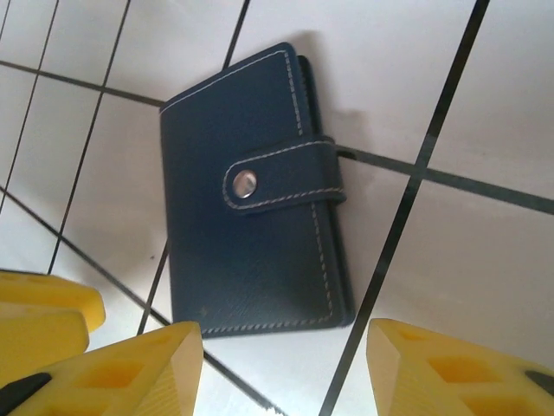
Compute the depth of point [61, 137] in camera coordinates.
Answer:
Estimated at 23.8 centimeters.
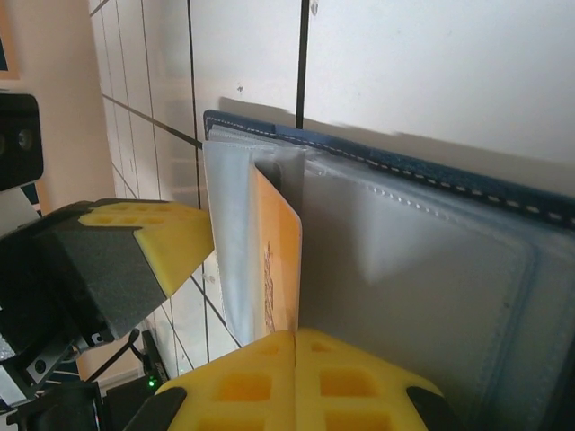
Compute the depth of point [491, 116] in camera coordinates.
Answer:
Estimated at 6.1 centimeters.
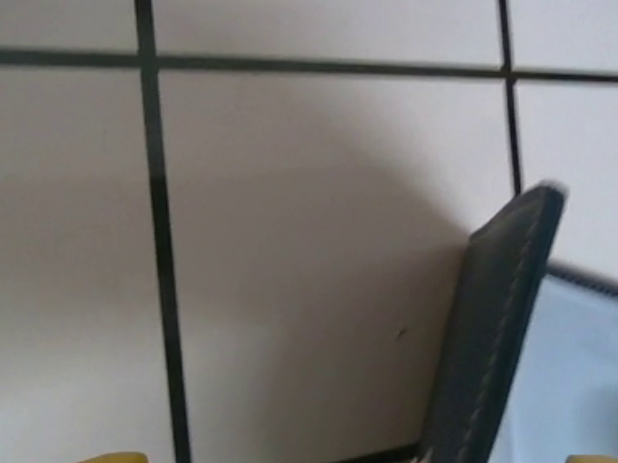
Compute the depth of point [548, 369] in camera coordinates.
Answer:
Estimated at 17.7 centimeters.
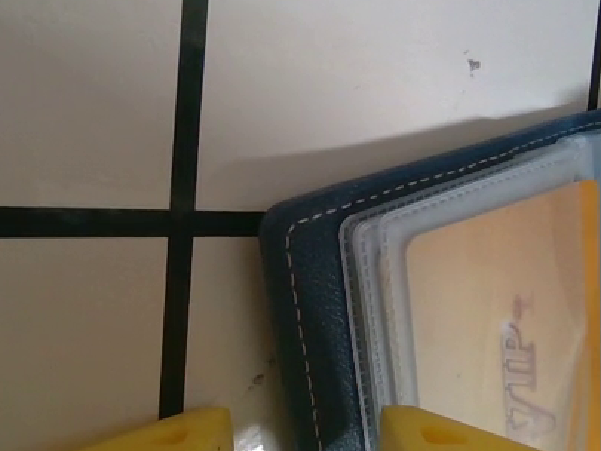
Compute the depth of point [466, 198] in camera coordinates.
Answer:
Estimated at 10.3 centimeters.
